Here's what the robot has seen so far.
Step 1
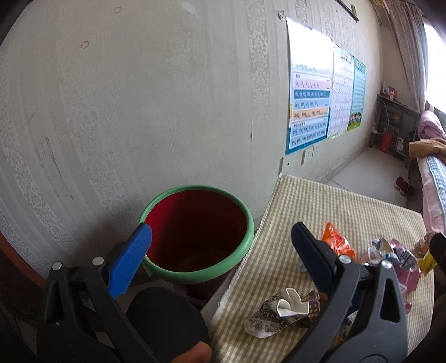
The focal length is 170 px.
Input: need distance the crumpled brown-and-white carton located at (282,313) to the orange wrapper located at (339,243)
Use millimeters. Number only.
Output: 186
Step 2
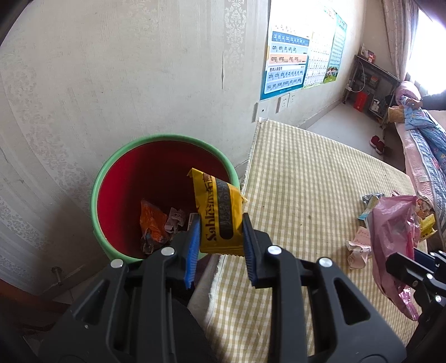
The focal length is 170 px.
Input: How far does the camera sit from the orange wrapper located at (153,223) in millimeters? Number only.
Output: 365
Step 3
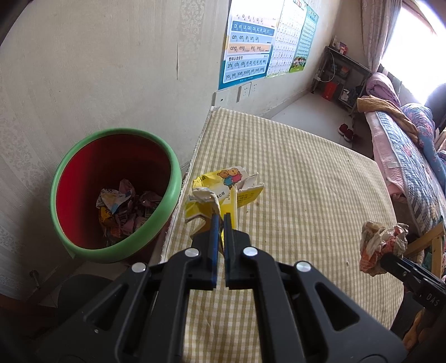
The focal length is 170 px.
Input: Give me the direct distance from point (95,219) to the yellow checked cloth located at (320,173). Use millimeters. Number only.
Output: 519
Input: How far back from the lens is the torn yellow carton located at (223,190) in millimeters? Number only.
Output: 165
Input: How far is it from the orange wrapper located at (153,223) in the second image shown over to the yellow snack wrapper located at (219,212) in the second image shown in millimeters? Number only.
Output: 310
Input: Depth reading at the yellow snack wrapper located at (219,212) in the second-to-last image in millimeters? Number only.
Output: 112
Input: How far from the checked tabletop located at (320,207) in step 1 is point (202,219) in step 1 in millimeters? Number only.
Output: 318
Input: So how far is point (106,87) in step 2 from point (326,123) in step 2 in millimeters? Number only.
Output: 1605
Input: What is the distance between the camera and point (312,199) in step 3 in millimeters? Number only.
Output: 278
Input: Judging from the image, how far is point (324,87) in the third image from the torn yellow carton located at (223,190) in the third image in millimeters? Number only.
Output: 2493
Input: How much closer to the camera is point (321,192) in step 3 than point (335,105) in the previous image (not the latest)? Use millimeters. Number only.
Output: 1239
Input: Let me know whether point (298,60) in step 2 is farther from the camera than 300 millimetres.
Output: Yep
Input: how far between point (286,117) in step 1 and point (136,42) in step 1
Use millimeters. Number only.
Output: 573
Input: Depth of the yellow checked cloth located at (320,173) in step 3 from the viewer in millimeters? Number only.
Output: 322
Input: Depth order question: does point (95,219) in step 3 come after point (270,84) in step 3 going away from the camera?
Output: Nope
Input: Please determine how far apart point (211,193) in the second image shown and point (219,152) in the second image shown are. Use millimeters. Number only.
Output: 174
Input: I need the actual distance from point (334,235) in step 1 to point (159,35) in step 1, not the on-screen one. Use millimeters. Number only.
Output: 575
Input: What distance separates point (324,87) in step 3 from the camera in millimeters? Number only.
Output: 1825
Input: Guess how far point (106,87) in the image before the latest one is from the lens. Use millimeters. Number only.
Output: 250
